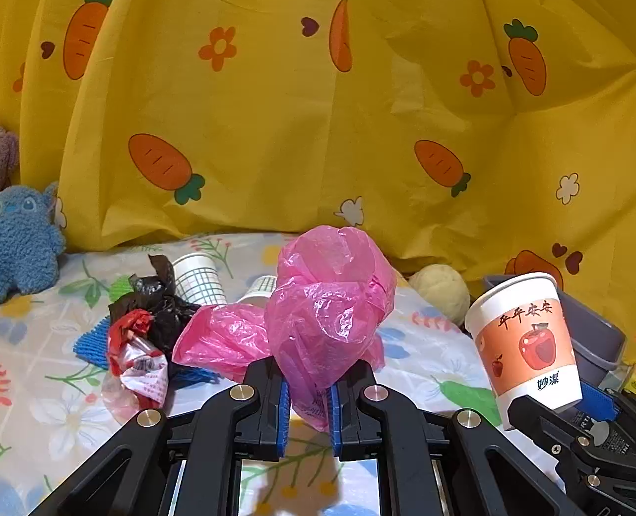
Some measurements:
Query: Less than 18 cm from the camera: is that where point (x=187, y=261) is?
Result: no
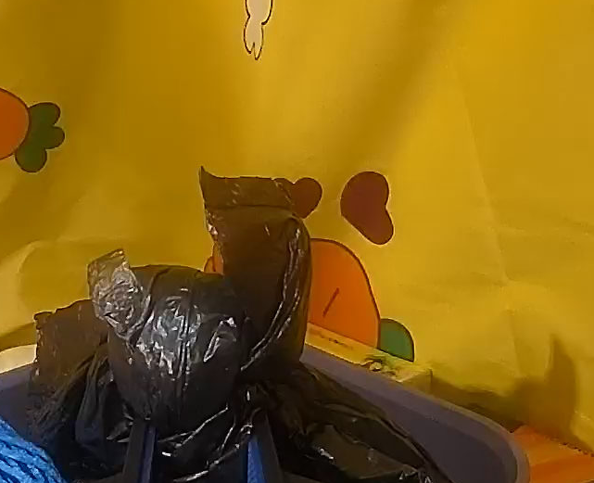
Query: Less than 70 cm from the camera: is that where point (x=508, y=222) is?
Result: yes
